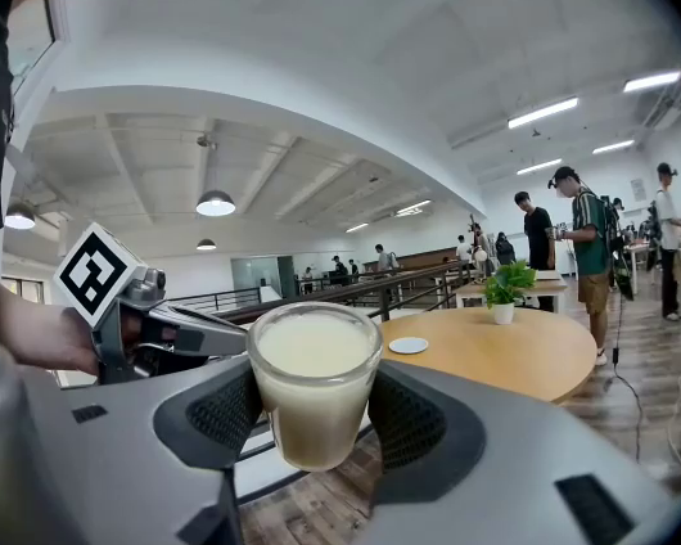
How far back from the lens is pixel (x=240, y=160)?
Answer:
About 337.5 cm.
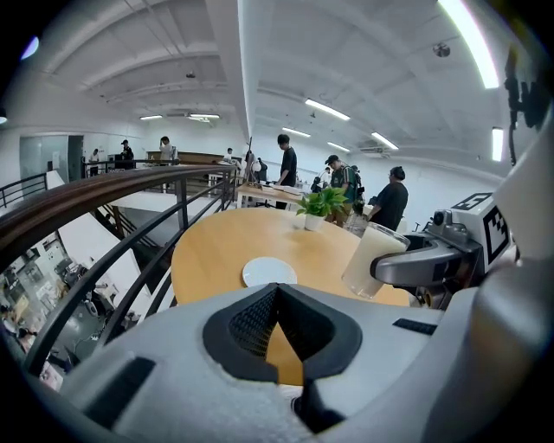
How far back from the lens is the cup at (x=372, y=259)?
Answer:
About 11.3 cm.
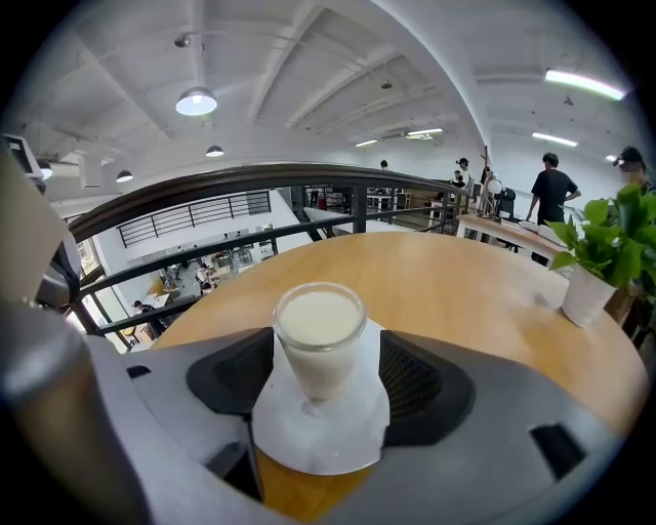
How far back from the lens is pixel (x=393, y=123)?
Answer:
About 393.1 cm.
